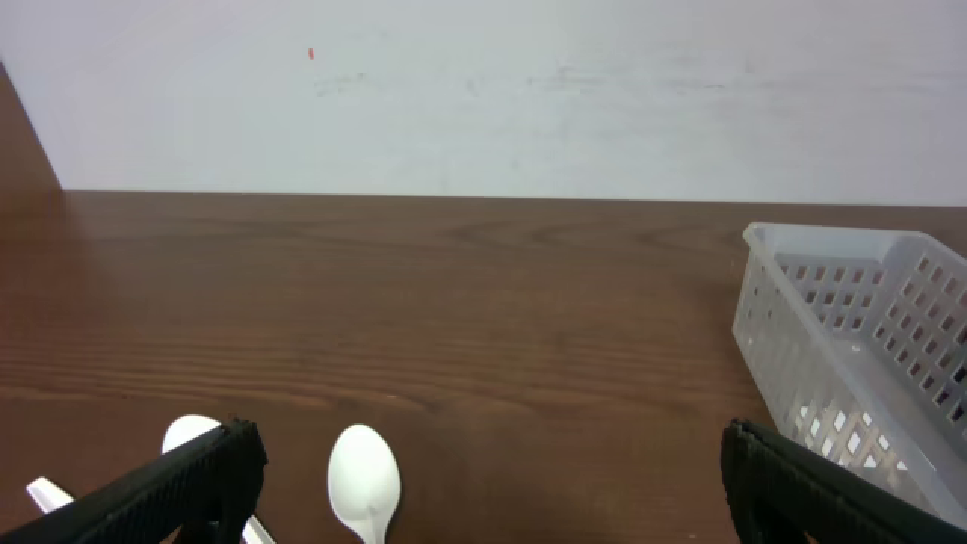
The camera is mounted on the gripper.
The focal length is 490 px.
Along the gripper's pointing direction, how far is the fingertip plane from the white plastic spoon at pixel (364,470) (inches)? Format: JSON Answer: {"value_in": 5}
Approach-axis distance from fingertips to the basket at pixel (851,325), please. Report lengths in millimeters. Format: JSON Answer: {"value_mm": 244}
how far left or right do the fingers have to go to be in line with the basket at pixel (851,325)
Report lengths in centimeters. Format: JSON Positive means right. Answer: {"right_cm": 28}
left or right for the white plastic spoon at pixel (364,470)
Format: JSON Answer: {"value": "left"}
